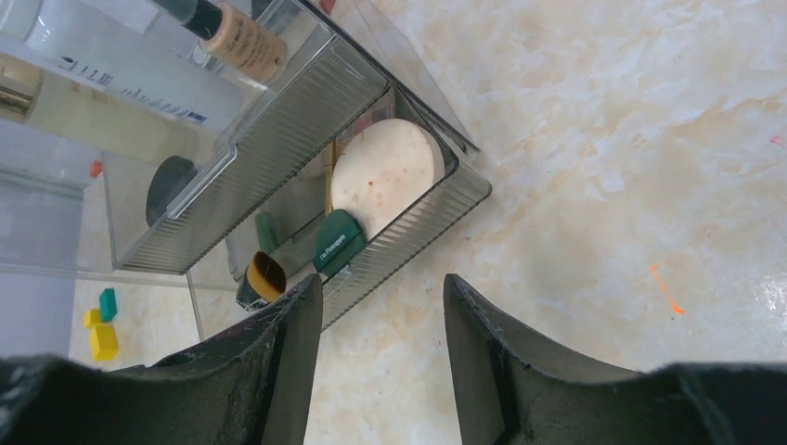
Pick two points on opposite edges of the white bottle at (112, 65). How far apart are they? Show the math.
Physical size ≈ 4.2 cm
Endpoints: (102, 86), (132, 31)
Size in the image = √((132 - 102)² + (86 - 31)²) = 63 px
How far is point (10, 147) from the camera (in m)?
0.748
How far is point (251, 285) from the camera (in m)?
0.317
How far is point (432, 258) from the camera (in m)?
0.323
